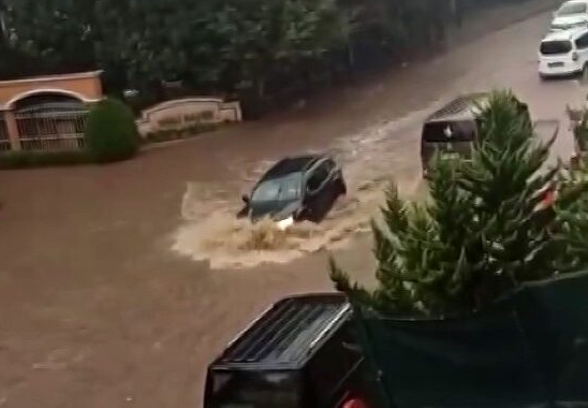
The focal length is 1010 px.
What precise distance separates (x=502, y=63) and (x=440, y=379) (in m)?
22.0

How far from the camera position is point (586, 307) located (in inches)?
225

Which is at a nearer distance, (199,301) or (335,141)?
(199,301)

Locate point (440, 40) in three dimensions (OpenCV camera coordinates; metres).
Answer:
(4.60, -5.14, 31.88)

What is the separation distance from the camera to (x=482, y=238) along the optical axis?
20.9 feet

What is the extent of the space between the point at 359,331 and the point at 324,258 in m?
8.26

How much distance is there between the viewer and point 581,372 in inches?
229

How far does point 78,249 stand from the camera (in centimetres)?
1677

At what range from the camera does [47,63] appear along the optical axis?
2582 cm

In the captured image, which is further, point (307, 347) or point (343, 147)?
point (343, 147)

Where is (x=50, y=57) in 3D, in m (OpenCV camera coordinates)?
(-6.11, -3.68, 25.55)

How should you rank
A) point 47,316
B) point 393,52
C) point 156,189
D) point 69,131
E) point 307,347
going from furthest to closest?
point 393,52 → point 69,131 → point 156,189 → point 47,316 → point 307,347

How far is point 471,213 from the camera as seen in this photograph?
253 inches

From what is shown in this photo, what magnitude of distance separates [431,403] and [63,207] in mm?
14095

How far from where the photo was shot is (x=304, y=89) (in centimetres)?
2649

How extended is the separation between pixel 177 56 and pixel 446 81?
7.27 m

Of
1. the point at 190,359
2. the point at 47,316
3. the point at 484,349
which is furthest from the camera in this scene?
the point at 47,316

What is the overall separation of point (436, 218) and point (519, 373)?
1070mm

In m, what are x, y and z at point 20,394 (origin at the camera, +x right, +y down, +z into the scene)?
(-3.15, 2.19, 11.69)

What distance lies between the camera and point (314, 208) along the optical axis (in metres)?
16.1

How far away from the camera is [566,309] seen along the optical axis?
5.79 m

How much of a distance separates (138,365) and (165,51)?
1313cm

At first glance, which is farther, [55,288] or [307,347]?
[55,288]
